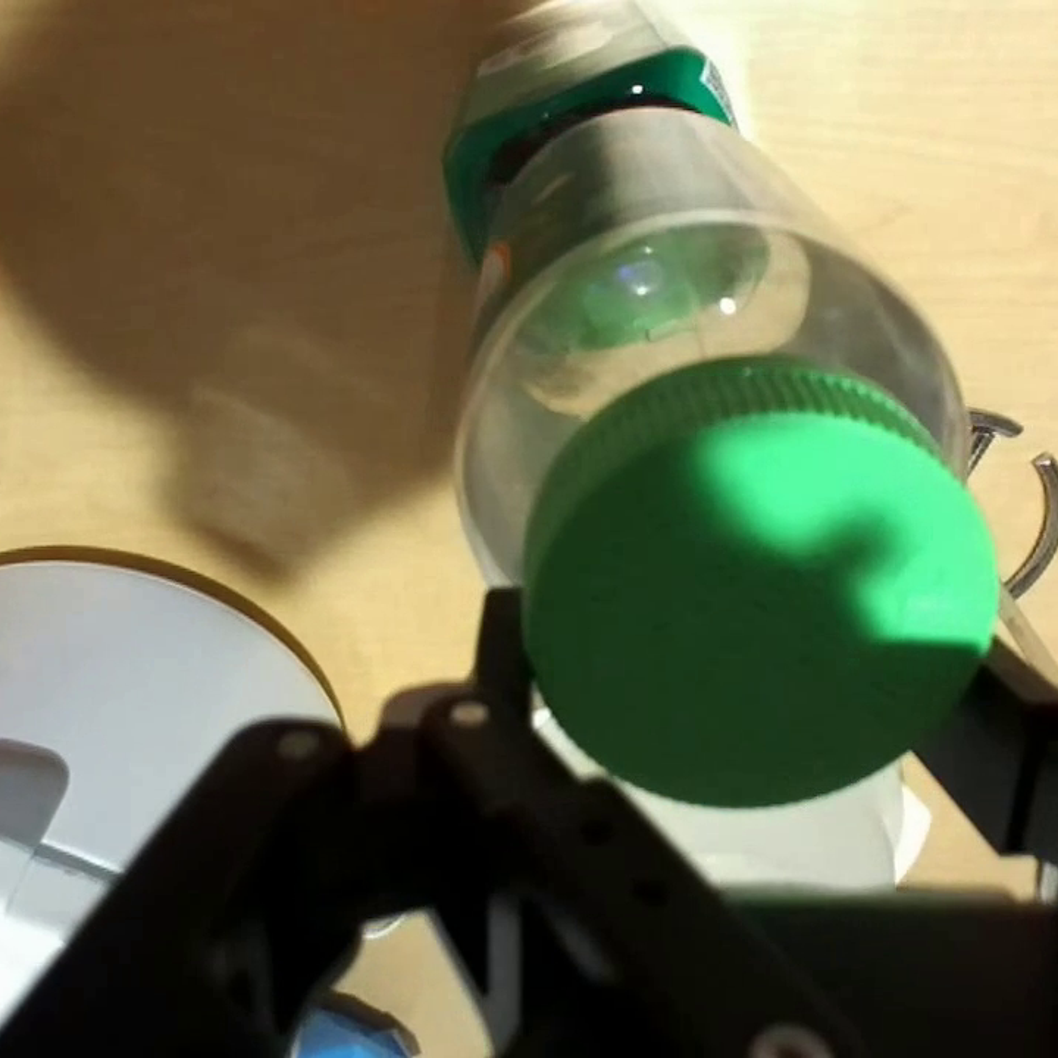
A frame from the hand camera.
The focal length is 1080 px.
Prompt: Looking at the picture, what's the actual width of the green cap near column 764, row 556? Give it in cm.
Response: 5.6 cm

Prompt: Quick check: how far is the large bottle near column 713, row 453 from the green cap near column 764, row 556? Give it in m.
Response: 0.015 m

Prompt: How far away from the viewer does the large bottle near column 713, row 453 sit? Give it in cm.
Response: 12.2 cm

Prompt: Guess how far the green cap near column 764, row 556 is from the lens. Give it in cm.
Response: 12.7 cm

